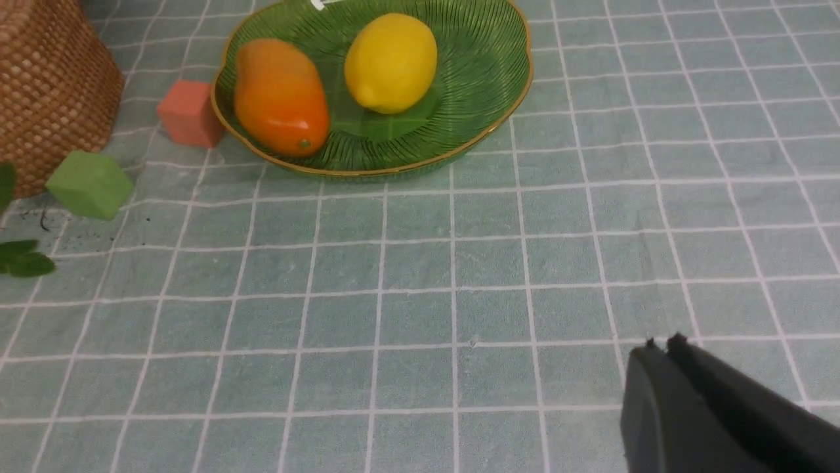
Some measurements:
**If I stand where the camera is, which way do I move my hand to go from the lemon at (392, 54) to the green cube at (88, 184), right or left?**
left

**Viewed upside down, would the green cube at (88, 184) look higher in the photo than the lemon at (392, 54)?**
yes

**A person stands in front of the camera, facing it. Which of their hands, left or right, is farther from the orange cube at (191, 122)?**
left

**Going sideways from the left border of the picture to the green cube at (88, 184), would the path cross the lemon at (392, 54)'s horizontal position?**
no

